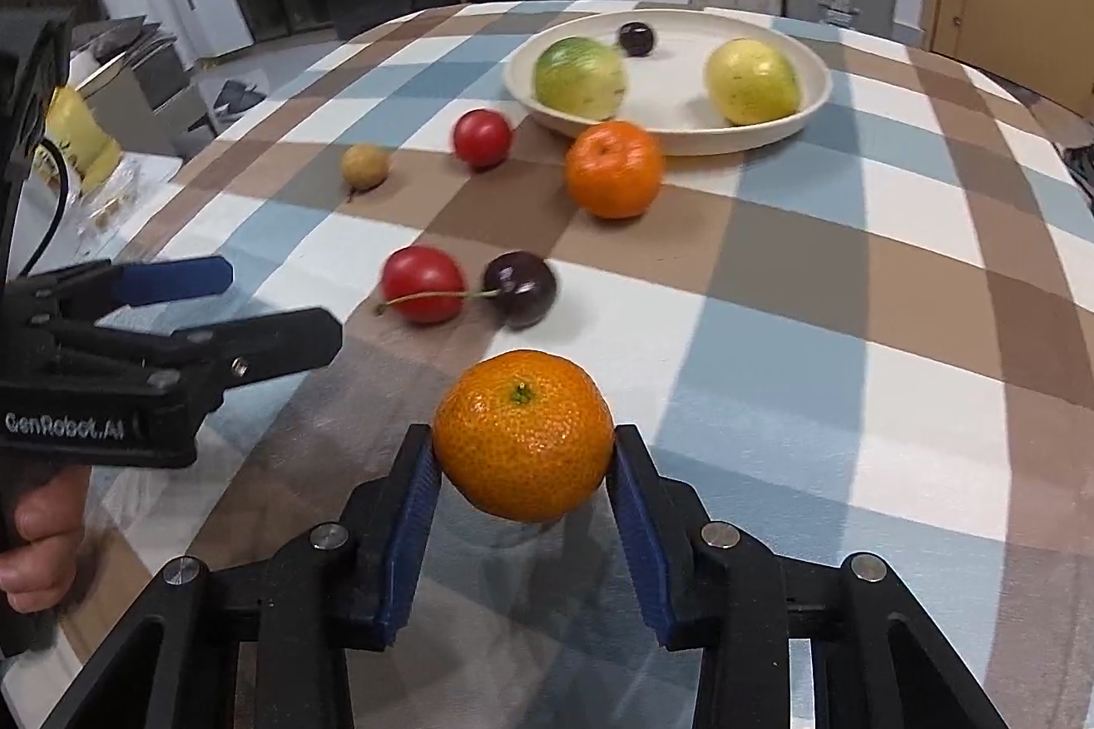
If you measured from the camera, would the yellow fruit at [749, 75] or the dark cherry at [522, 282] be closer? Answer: dark cherry
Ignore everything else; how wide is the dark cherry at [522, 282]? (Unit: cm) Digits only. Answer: 2.2
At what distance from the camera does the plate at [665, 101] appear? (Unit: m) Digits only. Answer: 0.275
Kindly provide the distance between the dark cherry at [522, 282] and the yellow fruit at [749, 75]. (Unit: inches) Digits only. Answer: 6.2
